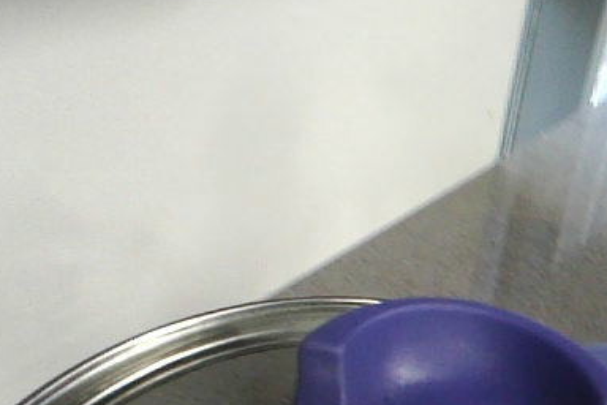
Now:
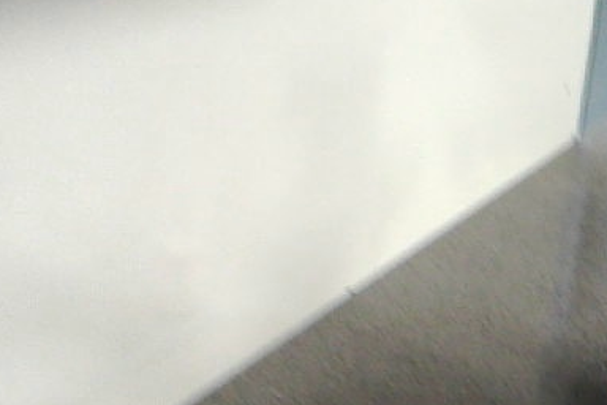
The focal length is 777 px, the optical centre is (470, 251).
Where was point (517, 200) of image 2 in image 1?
[436, 218]
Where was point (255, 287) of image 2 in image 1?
[156, 295]
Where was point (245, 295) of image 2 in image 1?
[146, 303]
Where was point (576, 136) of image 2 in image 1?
[497, 159]
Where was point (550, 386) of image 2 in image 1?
out of view
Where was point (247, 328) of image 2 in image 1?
hidden
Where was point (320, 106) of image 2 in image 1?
[230, 117]
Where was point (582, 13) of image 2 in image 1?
[505, 40]
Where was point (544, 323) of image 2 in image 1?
hidden
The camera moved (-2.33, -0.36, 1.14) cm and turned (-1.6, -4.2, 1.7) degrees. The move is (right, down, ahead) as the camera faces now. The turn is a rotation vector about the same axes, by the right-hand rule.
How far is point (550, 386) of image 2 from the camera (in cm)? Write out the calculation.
Match in image 1: out of view, so can't triangulate
Estimated depth ≈ 51.3 cm
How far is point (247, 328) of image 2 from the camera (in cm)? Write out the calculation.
Match in image 1: hidden, so can't triangulate
Estimated depth ≈ 49.9 cm
